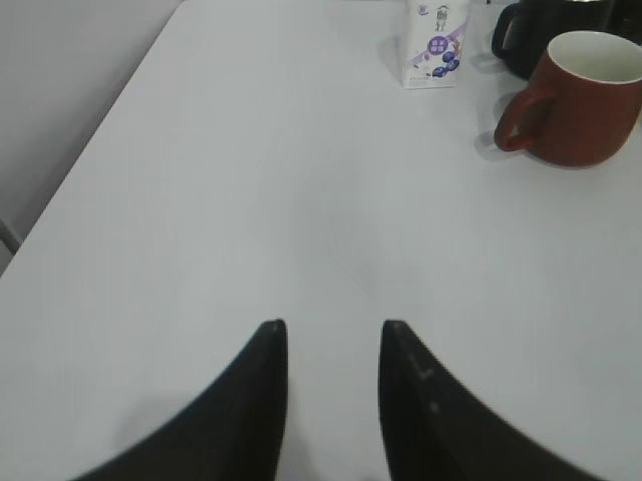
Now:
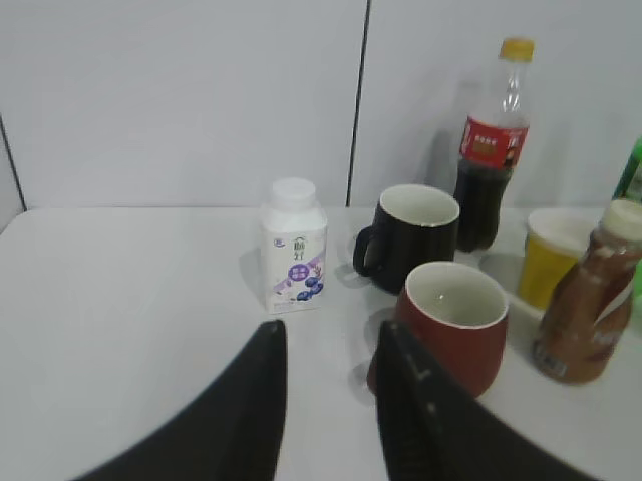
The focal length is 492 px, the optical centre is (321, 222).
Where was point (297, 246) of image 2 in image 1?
[440, 15]
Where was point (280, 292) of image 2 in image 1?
[417, 65]
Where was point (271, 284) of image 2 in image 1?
[409, 57]
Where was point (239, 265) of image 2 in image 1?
[376, 49]
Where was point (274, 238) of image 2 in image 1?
[418, 5]
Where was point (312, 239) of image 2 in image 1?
[455, 9]
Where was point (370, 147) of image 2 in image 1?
out of view
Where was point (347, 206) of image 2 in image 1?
[488, 4]
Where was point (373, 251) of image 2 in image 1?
[514, 34]
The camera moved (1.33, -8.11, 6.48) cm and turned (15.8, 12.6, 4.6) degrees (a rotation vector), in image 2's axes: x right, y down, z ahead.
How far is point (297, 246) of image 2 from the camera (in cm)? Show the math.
Match in image 1: (440, 15)
Lens distortion: small
With the camera's turn undone = (440, 15) rotated by (-15.8, -12.6, -4.6) degrees = (315, 161)
Shift in y = 161 - 246 = -85 px
Pixels from centre = 161 - 222 = -61 px
Depth = (focal length · move down - pixels from centre · move ahead) / shift = (492 · (-8.11) - (-61) · 6.48) / (-85) = (-3990.12 - (-395.28)) / (-85) = -3594.84 / (-85) = 42.3 cm
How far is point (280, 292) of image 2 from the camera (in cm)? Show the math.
Match in image 1: (417, 65)
Lens distortion: small
With the camera's turn undone = (417, 65) rotated by (-15.8, -12.6, -4.6) degrees = (298, 205)
Shift in y = 205 - 292 = -87 px
Pixels from centre = 205 - 222 = -17 px
Depth = (focal length · move down - pixels from centre · move ahead) / shift = (492 · (-8.11) - (-17) · 6.48) / (-87) = (-3990.12 - (-110.16)) / (-87) = -3879.96 / (-87) = 44.6 cm
